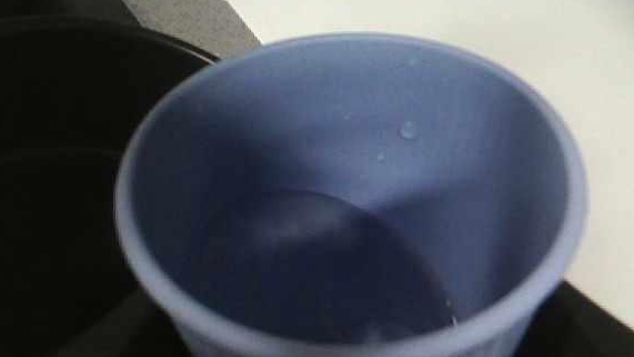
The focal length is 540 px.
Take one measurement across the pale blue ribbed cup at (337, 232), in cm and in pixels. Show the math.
Physical size ≈ 6.7 cm
Opposite edges: (119, 232), (581, 232)
Size in the image = 581 − 119 = 462 px
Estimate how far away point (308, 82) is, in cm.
12.1
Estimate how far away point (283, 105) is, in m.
0.122
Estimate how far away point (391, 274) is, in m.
0.145
